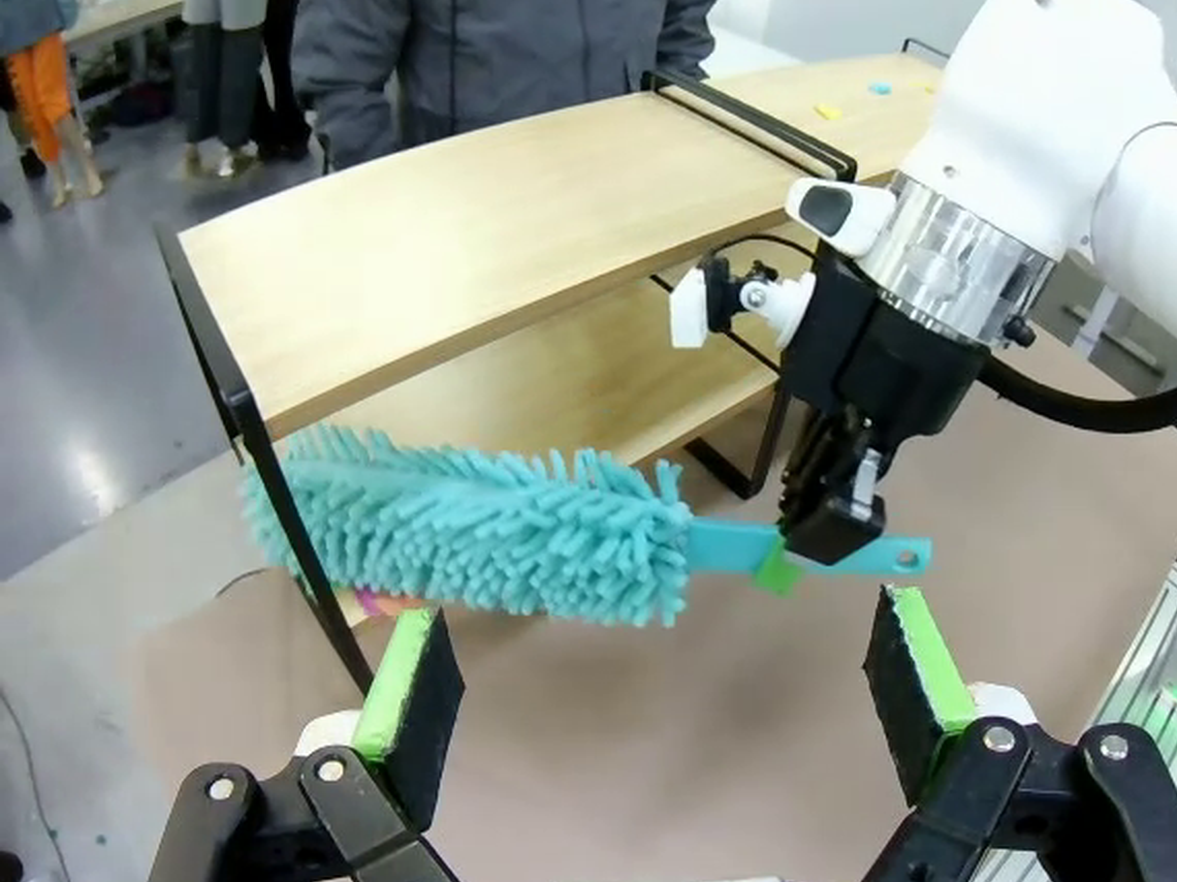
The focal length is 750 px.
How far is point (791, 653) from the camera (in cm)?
62.3
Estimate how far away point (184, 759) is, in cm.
47.8
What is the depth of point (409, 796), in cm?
10.1
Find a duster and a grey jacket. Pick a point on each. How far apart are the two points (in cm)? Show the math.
Duster: pixel (486, 527), depth ≈ 40.9 cm
Grey jacket: pixel (506, 7), depth ≈ 78.0 cm
Difference across the image ≈ 56.1 cm
Depth difference = 78.0 - 40.9 = 37.1 cm
Straight-line distance = √(difference across the image² + depth difference²) = √(56.1² + 37.1²) = 67.3 cm
